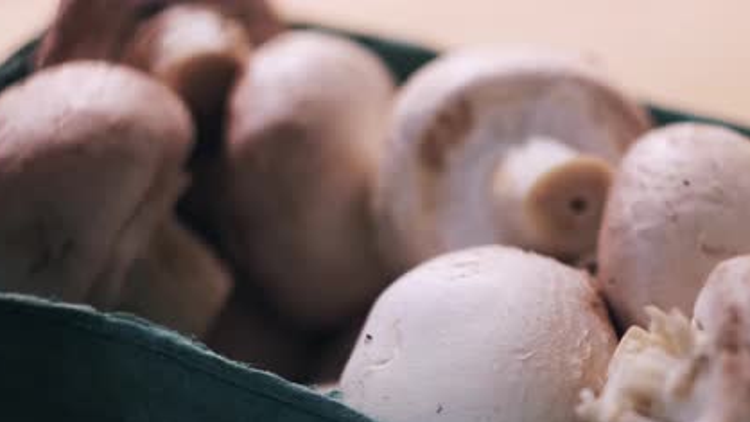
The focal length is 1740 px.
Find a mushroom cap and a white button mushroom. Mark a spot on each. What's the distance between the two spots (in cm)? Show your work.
Mushroom cap: at (307, 176), depth ≈ 31.7 cm
White button mushroom: at (732, 419), depth ≈ 21.3 cm
Offset in the image plane ≈ 7.2 cm
Depth offset = 31.7 − 21.3 = 10.4 cm
Total distance = √(offset in the image plane² + depth offset²) = √(7.2² + 10.4²) = 12.6 cm
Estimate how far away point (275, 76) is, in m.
0.320
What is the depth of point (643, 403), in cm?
22.6
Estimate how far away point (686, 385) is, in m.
0.220
